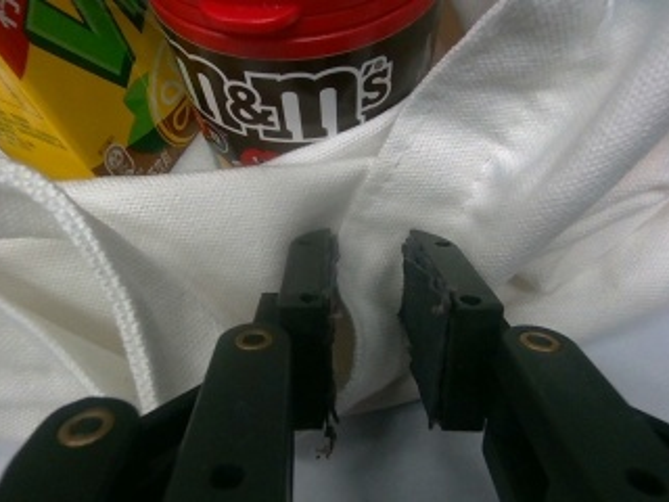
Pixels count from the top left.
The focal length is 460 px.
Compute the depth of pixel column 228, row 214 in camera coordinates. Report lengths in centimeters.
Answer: about 8.2 cm
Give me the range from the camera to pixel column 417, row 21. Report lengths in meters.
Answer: about 0.073 m
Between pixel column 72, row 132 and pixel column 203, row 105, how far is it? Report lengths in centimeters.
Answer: about 4.3 cm
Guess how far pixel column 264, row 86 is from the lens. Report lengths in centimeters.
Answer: about 7.3 cm
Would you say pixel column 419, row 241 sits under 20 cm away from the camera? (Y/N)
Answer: Y
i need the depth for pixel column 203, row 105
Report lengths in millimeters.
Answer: about 86 mm
